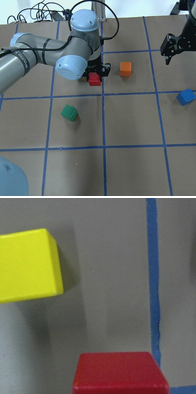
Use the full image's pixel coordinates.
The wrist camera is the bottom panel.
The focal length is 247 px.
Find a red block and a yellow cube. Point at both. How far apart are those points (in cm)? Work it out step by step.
Red block: pixel (120, 392), depth ≈ 13.0 cm
Yellow cube: pixel (22, 264), depth ≈ 18.3 cm
Gap across the image ≈ 10.5 cm
Depth gap = 18.3 - 13.0 = 5.3 cm
Distance = √(gap across the image² + depth gap²) = √(10.5² + 5.3²) = 11.8 cm
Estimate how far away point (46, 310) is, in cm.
23.7
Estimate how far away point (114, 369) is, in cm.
15.4
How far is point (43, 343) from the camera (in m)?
0.242
